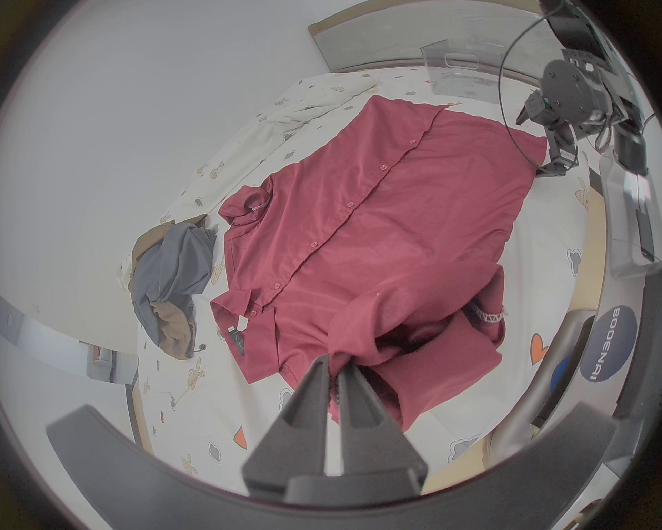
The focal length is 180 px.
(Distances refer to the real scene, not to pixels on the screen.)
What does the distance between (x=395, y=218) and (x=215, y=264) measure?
0.44 m

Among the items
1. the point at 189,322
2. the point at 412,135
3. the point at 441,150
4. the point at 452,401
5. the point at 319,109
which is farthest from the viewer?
the point at 319,109

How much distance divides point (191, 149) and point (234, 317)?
1051 mm

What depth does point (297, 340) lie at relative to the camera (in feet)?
0.76

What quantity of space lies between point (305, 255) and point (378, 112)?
42.9 centimetres

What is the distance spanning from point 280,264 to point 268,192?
206mm

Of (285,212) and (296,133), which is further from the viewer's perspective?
(296,133)

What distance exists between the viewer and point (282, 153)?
0.53 metres

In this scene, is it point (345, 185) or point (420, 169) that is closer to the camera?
point (420, 169)

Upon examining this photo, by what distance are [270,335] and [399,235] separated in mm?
233

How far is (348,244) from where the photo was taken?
26.4cm

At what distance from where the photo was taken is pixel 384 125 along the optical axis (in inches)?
13.78

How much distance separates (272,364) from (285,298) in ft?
0.32

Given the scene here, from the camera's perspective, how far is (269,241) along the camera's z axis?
13.49 inches

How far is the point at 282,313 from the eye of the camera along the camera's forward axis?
0.26m

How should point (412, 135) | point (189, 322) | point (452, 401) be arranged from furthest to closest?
point (189, 322), point (412, 135), point (452, 401)

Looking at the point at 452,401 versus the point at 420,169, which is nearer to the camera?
the point at 452,401

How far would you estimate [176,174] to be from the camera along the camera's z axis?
29.56 inches

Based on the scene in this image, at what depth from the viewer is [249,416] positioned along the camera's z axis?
21.0 cm

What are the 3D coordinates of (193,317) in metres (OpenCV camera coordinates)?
(-0.354, 0.133, 0.380)

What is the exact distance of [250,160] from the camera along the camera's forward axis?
1.885ft

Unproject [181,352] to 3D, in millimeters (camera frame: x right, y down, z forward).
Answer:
(-361, 209, 327)

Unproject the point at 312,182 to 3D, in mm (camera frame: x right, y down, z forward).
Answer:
(-39, -176, 355)
